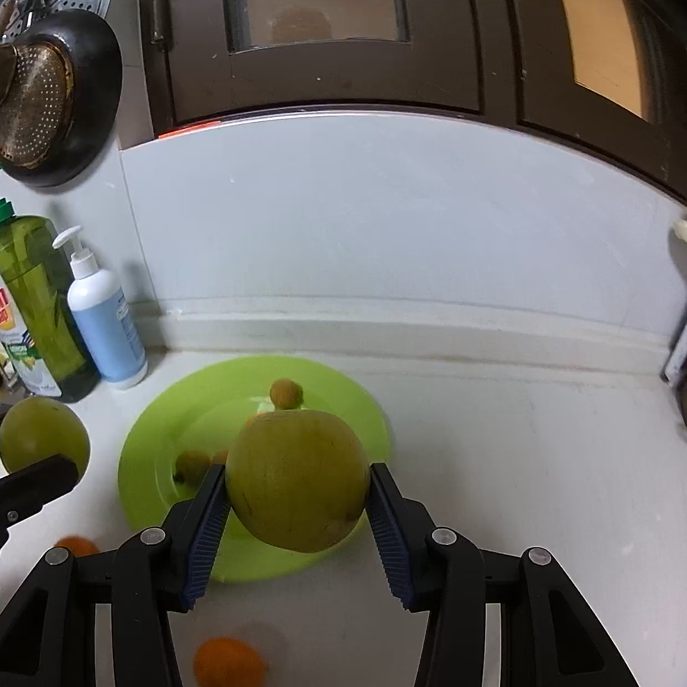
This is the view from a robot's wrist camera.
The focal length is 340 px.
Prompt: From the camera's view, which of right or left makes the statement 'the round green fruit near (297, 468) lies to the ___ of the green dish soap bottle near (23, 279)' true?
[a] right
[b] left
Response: [a]

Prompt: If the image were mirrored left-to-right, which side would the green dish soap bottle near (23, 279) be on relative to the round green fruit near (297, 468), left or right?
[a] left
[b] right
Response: [b]

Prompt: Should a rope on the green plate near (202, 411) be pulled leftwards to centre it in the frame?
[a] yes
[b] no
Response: [b]

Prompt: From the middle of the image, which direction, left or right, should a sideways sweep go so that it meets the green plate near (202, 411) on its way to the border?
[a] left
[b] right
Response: [a]

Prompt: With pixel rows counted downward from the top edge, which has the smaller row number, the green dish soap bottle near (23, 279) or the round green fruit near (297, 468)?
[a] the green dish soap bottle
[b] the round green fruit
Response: [a]

